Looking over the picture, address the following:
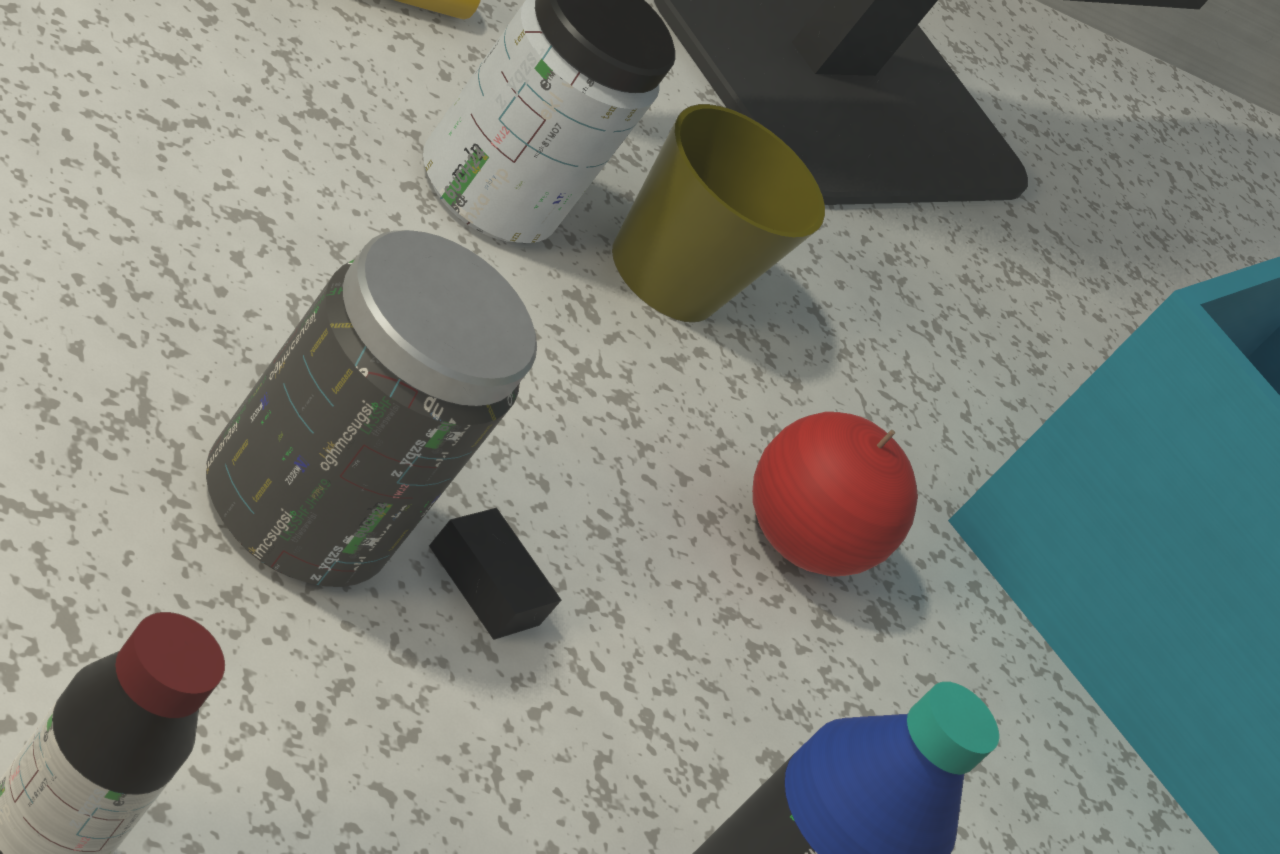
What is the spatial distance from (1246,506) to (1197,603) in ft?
0.177

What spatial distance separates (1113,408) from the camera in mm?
1224

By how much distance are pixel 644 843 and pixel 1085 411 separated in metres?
0.337

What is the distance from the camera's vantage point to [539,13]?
1176 millimetres

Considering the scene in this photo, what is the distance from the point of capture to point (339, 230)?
1.172 m

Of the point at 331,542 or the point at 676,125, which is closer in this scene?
the point at 331,542

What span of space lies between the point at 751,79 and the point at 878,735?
599mm

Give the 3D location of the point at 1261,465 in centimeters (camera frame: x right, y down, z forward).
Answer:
(27.7, 1.7, 118.4)

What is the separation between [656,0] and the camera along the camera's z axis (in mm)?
1462

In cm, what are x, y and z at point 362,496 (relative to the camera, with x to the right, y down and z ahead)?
(-10.2, 2.5, 97.6)

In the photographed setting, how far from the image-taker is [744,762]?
42.88 inches

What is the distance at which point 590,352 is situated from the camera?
1.217 metres

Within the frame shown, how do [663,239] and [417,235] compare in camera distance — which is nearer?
[417,235]

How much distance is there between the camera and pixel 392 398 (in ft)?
3.102

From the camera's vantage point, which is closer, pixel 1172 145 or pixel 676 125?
pixel 676 125

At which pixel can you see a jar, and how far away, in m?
[371, 408], 0.950 m

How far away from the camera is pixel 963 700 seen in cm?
92.6

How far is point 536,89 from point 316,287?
0.135m
